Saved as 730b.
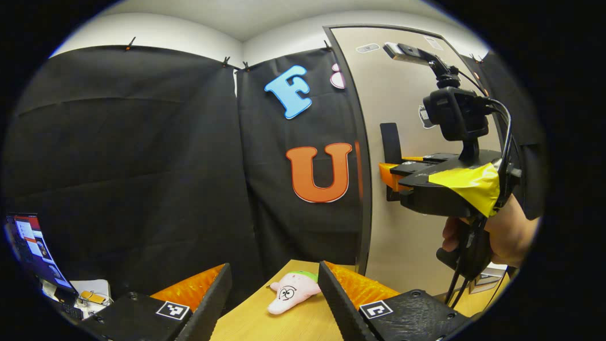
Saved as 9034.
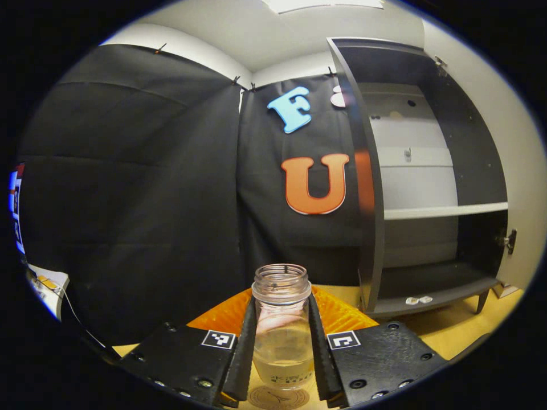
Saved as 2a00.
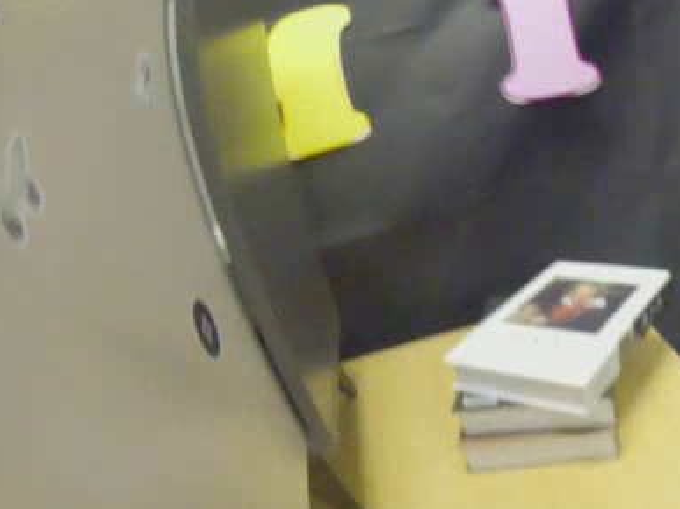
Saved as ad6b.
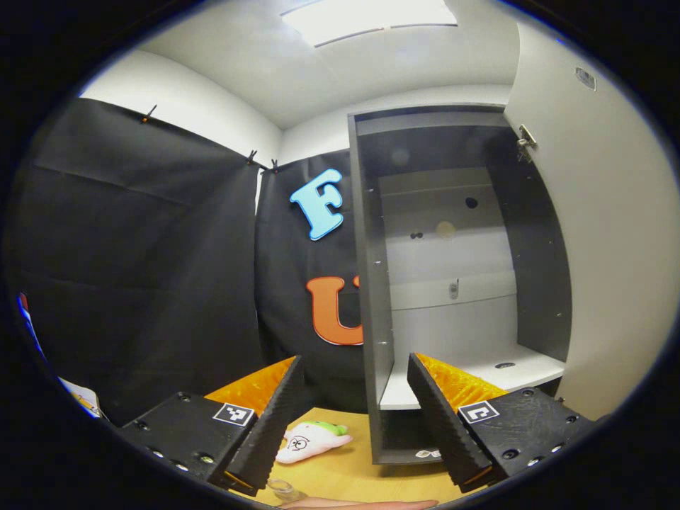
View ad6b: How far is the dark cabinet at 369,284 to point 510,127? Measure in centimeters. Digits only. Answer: 44.9
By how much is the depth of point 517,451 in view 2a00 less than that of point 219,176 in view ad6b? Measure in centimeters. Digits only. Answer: 35.3
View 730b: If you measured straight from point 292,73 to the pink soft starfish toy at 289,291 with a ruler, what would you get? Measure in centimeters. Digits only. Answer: 117.1
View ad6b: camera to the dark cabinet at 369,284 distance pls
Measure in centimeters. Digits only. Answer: 29.0
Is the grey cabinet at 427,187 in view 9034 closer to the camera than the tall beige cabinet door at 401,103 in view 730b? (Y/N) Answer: N
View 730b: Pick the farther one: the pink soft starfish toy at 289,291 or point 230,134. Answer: point 230,134
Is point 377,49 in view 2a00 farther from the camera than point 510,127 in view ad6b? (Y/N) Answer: Y
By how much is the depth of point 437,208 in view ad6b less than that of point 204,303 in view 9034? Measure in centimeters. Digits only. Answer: 18.1
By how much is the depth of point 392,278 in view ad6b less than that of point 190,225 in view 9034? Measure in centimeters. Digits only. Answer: 17.7
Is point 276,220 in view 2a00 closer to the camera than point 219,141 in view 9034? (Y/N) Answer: Y
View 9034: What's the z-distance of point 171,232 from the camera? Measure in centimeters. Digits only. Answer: 65.2
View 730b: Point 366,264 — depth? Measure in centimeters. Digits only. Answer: 33.0
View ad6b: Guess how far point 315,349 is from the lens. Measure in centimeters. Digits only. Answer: 76.7
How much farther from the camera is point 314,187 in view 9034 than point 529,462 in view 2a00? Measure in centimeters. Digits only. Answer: 28.8
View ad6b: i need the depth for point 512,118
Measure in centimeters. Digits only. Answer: 26.4
